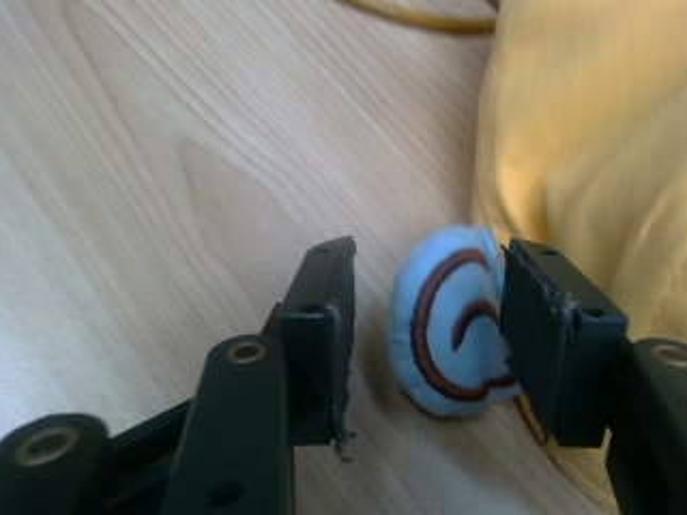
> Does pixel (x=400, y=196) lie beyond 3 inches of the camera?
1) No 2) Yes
2
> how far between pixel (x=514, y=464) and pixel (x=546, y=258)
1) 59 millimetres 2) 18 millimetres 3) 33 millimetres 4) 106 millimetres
1
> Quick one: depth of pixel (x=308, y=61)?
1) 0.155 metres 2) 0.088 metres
1
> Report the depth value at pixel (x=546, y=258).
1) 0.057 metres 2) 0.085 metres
2
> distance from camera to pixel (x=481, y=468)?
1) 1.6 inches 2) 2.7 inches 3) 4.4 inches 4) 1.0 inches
3
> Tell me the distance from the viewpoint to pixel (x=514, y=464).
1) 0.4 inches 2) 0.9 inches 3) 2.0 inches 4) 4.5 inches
4
